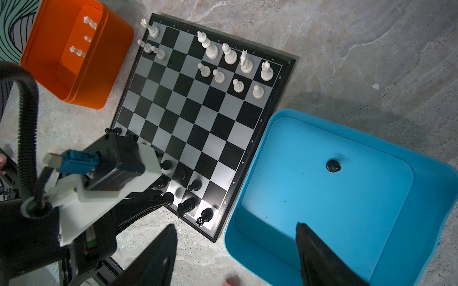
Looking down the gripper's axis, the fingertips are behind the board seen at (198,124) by 185 millimetres.
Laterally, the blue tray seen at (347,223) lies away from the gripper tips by 149 millimetres right.
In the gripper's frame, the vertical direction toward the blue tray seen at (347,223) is down.
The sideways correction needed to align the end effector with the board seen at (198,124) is 58 millimetres left.
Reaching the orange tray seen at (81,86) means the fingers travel 281 millimetres left, 37 millimetres up and 249 millimetres forward.
